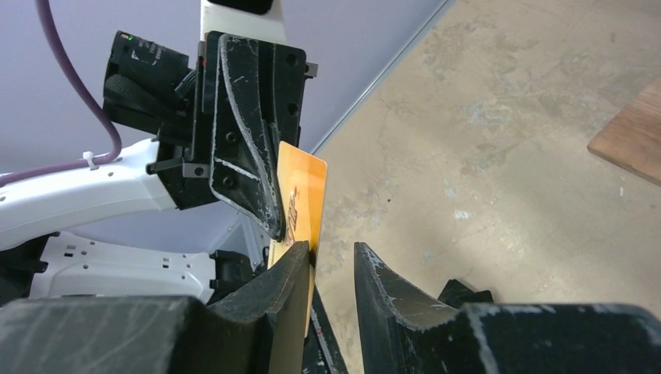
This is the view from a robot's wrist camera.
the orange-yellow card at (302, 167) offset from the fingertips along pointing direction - 0.03 meters
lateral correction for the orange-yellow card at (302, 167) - left
